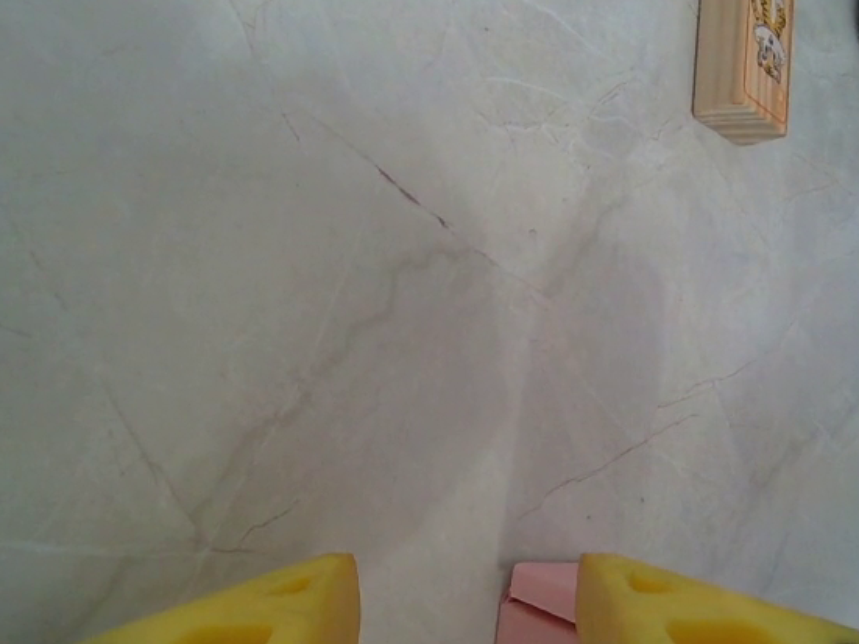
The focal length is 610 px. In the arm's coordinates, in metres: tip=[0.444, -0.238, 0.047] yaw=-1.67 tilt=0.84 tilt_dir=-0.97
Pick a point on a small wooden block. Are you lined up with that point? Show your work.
Small wooden block: at (745, 14)
Going straight down, the gripper lands at: (381, 555)
Error right in the picture ≈ 0.104 m
Error up in the picture ≈ 0.131 m
Picture right, in the arm's axes = (cos(yaw), sin(yaw)) = (cos(-1.67), sin(-1.67)) = (-0.099, -0.995)
Picture up, in the arm's axes = (-sin(yaw), cos(yaw)) = (0.995, -0.099)
Move = error right · picture right + error up · picture up = 0.104 · (-0.099, -0.995) + 0.131 · (0.995, -0.099) = (0.120, -0.116) m
New position = tip + move = (0.444, -0.238) + (0.120, -0.116) = (0.564, -0.354) m
Distance to move = √(0.120² + (-0.116)²) = 0.167 m
Lined up (within 0.02 m)? 0.167 ≥ 0.02, so no
